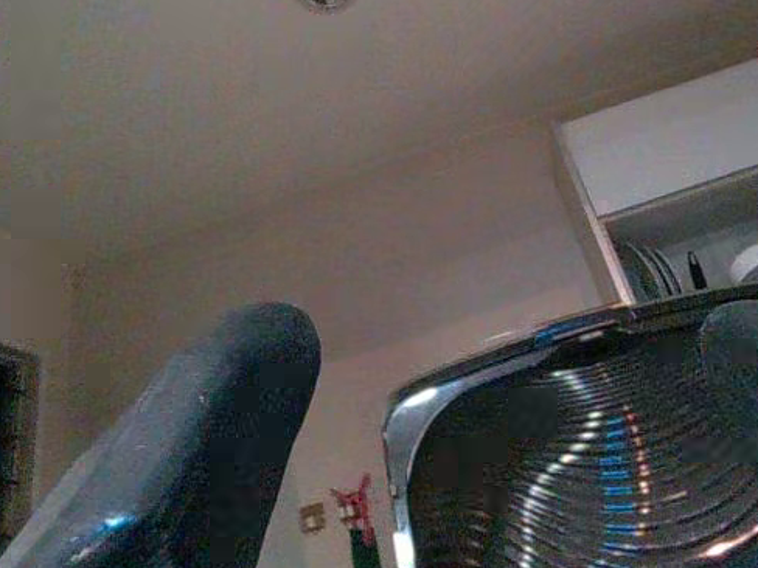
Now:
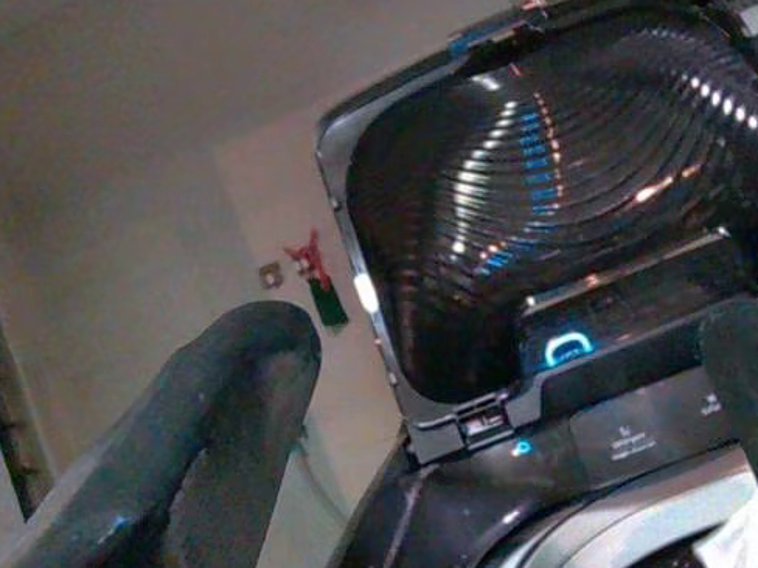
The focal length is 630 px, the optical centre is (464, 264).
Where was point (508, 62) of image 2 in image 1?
[594, 362]
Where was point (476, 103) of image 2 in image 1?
[557, 406]
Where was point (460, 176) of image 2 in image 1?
[531, 490]
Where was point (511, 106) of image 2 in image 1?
[596, 416]
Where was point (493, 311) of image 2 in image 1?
out of view
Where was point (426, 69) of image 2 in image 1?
[507, 360]
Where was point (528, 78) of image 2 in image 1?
[616, 384]
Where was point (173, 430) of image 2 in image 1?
on the gripper
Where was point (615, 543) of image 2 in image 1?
out of view
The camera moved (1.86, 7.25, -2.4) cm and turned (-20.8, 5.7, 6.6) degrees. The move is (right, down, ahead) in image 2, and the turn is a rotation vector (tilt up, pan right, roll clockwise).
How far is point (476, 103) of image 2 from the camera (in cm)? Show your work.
In image 1: (557, 406)
Lens distortion: small
With the camera's turn undone = (557, 406) rotated by (20.8, -5.7, -6.6) degrees = (495, 167)
Disparity in y = 167 − 103 = 64 px
Pixels from centre = 167 − 264 = -97 px
Depth = (focal length × move down − pixels from centre × move ahead) ÷ disparity = (630 × 7.25 − (-97) × (-2.4)) ÷ 64 = (4567.5 − 232.8) ÷ 64 = 4334.7 ÷ 64 = 67.7 cm
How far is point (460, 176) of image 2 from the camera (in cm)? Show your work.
In image 1: (531, 490)
Lens distortion: small
With the camera's turn undone = (531, 490) rotated by (20.8, -5.7, -6.6) degrees = (477, 247)
Disparity in y = 247 − 176 = 71 px
Pixels from centre = 247 − 264 = -17 px
Depth = (focal length × move down − pixels from centre × move ahead) ÷ disparity = (630 × 7.25 − (-17) × (-2.4)) ÷ 71 = (4567.5 − 40.8) ÷ 71 = 4526.7 ÷ 71 = 63.8 cm
